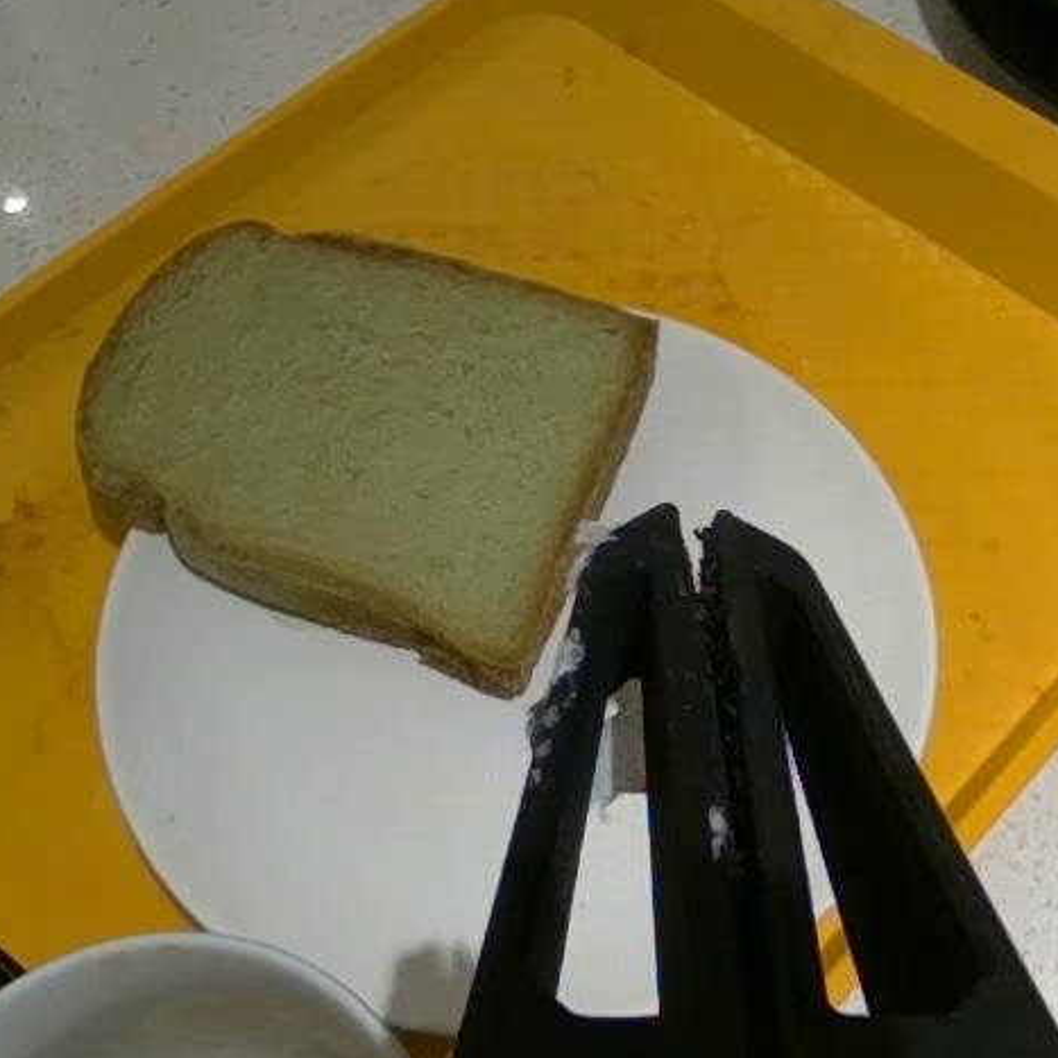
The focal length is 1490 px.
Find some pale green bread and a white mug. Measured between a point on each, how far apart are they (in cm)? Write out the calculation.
Pale green bread: pixel (359, 402), depth ≈ 38.3 cm
White mug: pixel (177, 1009), depth ≈ 25.9 cm
Offset in the image plane ≈ 12.6 cm
Depth offset = 38.3 - 25.9 = 12.4 cm
Straight-line distance = sqrt(offset in the image plane^2 + depth offset^2) = sqrt(12.6^2 + 12.4^2) = 17.7 cm
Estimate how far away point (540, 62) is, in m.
0.489
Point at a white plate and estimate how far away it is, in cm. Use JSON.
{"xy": [318, 764], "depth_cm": 35.4}
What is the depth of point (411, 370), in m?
0.387
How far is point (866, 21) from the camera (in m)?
0.457
